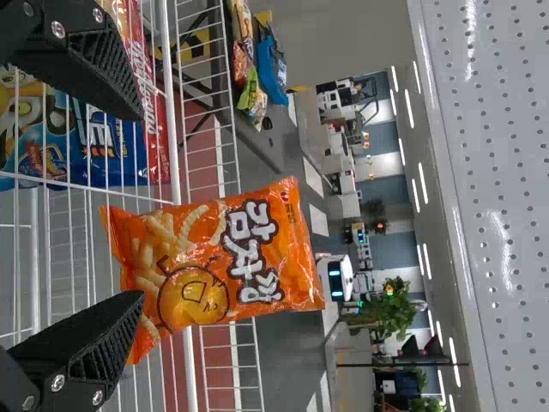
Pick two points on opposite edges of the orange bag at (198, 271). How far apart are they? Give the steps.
Physical span ≈ 21.6 cm
Edge pixels: (121, 285), (311, 251)
Span in pixels = √((311 - 121)² + (285 - 251)²) = 193 px
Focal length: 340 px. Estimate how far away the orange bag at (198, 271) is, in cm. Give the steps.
Distance from the camera = focal length · physical span / span in pixels = 340 · 21.6 / 193 = 38.1 cm
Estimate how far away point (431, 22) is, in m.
0.399
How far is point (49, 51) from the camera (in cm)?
9.8
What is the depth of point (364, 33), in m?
2.036
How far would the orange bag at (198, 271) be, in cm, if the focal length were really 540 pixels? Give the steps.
Distance from the camera = focal length · physical span / span in pixels = 540 · 21.6 / 193 = 60.4 cm
